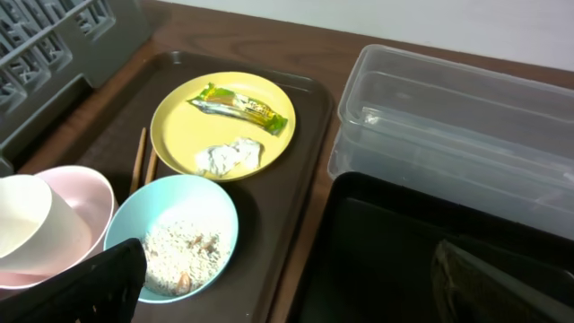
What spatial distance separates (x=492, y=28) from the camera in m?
0.45

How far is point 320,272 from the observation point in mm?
288

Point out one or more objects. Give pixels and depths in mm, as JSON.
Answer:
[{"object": "plate", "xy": [180, 126], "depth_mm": 385}, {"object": "black tray", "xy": [377, 242], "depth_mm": 304}, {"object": "cup", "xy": [22, 225], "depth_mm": 260}, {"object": "tub", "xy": [466, 117], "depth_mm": 356}, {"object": "pink bowl", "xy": [91, 192], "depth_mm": 312}, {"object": "wrapper", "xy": [240, 108], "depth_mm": 389}]

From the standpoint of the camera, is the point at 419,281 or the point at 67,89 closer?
the point at 419,281

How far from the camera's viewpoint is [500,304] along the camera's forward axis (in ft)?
0.22

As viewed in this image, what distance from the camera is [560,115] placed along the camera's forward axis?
30.8 centimetres

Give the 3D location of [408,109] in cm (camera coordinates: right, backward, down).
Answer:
(16.3, -38.0, -6.7)

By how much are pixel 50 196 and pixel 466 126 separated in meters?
0.45

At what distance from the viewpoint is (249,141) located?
36.3 centimetres

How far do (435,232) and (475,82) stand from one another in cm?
17.0

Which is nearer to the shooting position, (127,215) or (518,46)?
(127,215)

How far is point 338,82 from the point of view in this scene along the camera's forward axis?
44.9 cm

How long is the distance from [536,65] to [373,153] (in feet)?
1.32

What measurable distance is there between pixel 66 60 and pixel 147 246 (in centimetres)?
28.5

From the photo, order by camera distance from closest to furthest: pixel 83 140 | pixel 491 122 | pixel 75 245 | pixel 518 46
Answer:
pixel 75 245 → pixel 491 122 → pixel 83 140 → pixel 518 46

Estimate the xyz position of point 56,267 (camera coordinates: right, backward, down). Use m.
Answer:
(-0.205, -0.259, 0.097)

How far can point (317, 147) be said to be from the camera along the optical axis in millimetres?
366

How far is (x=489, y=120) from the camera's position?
34.5 cm
